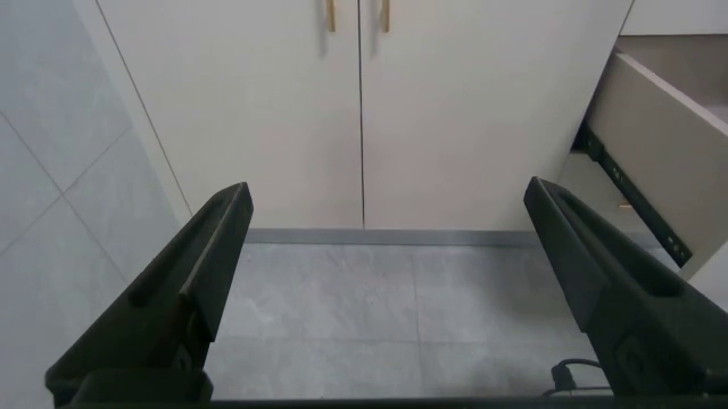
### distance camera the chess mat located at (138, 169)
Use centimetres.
not found

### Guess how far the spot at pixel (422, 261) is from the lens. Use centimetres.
90.6 cm

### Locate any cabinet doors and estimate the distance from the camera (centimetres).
(364, 102), 61.5 cm

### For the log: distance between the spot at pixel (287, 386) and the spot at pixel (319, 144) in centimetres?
45.8 cm

